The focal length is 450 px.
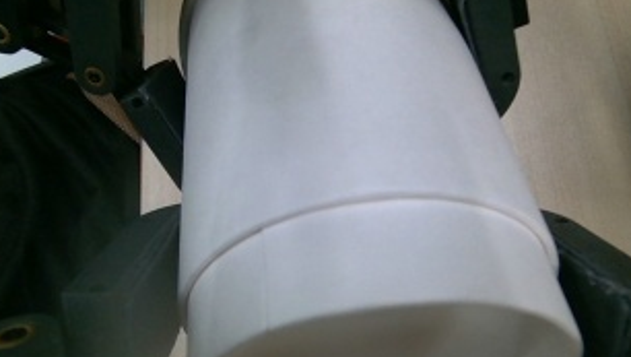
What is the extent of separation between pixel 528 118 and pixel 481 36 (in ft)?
0.268

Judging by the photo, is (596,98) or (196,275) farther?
(596,98)

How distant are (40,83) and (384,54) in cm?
32.2

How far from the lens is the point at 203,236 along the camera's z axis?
61 millimetres

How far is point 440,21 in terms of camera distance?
0.080m

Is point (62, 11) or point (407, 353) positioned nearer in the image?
point (407, 353)

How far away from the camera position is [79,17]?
0.319 feet

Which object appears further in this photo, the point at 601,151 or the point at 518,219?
the point at 601,151

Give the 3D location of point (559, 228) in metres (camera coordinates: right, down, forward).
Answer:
(0.044, 0.009, 0.081)

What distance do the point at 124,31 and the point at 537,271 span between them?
100 mm

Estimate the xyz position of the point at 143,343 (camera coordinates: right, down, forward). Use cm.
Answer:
(-2.5, 2.4, 6.3)

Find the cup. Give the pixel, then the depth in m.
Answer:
[355, 213], 0.053 m

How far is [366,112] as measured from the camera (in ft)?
0.202

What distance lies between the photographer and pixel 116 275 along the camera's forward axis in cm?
6.2

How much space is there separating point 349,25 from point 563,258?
0.051m

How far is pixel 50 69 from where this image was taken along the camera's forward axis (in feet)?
1.171

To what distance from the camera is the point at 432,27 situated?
77 millimetres

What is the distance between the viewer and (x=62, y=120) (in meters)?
0.279
